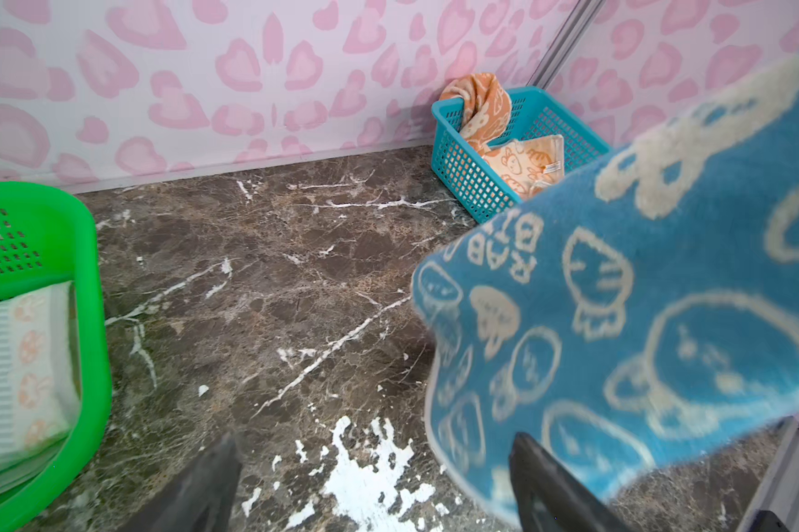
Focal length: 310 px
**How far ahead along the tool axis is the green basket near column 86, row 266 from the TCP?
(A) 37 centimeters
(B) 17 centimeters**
(B) 17 centimeters

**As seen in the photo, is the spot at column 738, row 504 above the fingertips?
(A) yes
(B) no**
(B) no

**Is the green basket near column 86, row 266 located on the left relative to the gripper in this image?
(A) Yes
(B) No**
(A) Yes

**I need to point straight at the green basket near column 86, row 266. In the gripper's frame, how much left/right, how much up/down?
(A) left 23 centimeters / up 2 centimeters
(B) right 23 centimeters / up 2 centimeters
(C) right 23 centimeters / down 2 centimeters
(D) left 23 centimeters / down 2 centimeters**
(D) left 23 centimeters / down 2 centimeters

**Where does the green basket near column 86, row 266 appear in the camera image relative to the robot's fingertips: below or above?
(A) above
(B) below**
(A) above

